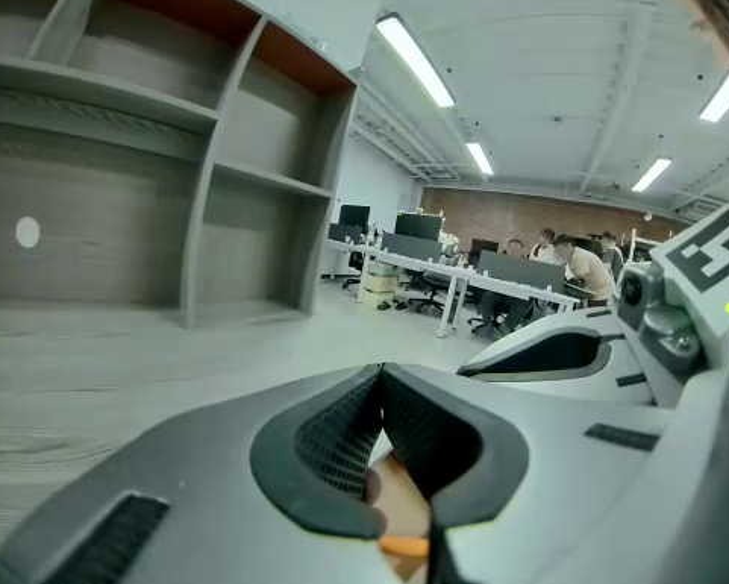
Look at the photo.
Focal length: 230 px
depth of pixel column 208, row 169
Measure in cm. The camera is 27.5 cm from pixel column 208, row 169.
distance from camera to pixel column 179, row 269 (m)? Looks like 0.389 m.
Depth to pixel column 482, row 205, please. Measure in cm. I'd estimate 438.2 cm.
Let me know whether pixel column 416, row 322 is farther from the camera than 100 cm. Yes.
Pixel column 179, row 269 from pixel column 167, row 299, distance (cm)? I'd say 6.6 cm.
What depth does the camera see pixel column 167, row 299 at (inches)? Maybe 15.2 in.
